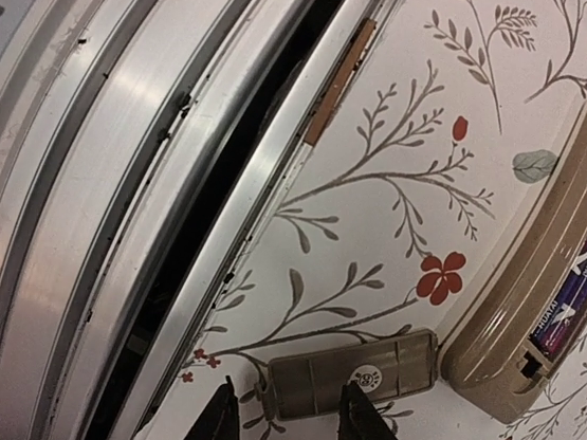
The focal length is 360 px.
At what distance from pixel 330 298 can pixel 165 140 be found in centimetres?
6.9

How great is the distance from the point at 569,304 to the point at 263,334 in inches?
4.09

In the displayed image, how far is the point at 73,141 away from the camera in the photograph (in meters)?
0.10

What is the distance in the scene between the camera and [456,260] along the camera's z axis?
0.365 ft

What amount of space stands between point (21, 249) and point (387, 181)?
0.400 ft

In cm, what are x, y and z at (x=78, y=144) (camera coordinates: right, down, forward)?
(-6.7, -2.3, 9.6)

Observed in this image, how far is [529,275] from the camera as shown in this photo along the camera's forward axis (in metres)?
0.10

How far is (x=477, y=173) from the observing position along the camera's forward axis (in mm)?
110

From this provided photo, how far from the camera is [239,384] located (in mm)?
108

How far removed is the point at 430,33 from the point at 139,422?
0.17 m

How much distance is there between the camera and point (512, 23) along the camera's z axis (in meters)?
0.11

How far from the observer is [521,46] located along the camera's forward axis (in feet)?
0.35

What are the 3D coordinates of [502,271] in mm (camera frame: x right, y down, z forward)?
(71, 18, 107)

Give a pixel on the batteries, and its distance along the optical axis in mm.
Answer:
[571,301], 96 mm

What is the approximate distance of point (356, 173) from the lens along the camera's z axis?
10.6 cm
